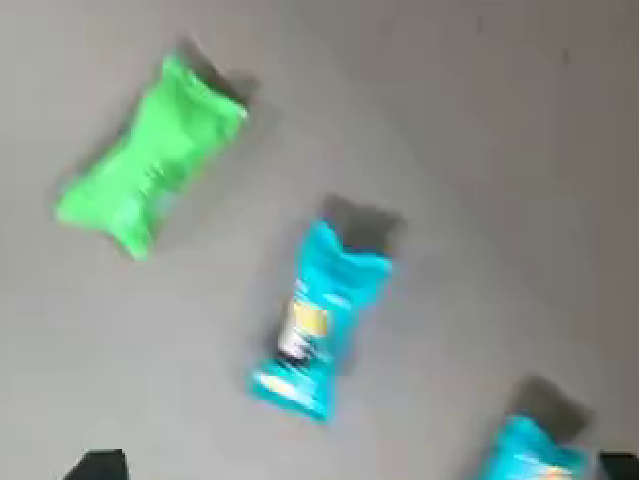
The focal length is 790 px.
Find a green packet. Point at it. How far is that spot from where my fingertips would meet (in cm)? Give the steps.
Where the fingertips would meet: pixel (367, 460), depth ≈ 15.6 cm
Green packet: pixel (184, 123), depth ≈ 47.9 cm
Ahead = object depth - fingertip depth = 47.9 - 15.6 = 32.3 cm
Right of the fingertips ≈ -12.9 cm
Down from the fingertips ≈ -9.1 cm
Distance = sqrt(ahead^2 + right^2 + down^2) = sqrt(32.3^2 + (-12.9)^2 + (-9.1)^2) = 36.0 cm
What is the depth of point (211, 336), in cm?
52.7
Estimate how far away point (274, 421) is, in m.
0.542
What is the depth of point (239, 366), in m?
0.532
